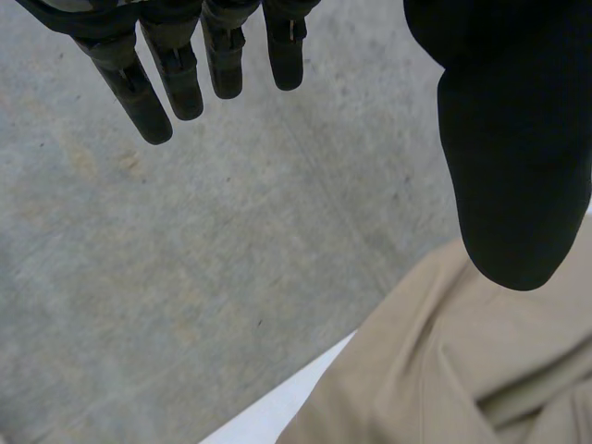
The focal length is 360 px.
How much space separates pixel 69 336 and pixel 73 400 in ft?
0.295

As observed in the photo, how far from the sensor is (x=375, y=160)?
624mm

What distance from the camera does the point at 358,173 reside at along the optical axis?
2.019 feet

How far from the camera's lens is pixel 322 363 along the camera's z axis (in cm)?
57.3

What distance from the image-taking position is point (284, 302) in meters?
0.577

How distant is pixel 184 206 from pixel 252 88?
21.5cm

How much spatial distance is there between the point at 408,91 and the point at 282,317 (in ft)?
1.476

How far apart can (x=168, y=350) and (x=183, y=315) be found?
0.175 ft

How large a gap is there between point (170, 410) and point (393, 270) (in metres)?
0.414

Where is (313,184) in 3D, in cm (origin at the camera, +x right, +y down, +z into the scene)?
(2.6, -6.6, 59.5)

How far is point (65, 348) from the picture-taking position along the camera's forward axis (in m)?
0.497

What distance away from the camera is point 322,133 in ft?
1.972

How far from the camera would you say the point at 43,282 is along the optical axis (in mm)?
492

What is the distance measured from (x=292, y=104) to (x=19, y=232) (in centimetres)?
43.5

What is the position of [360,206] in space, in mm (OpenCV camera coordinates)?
(107, -31, 615)

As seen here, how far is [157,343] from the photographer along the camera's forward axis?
20.79 inches

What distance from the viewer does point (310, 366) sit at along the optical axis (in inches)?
22.64

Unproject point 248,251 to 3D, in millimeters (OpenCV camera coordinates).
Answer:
(-75, 41, 565)
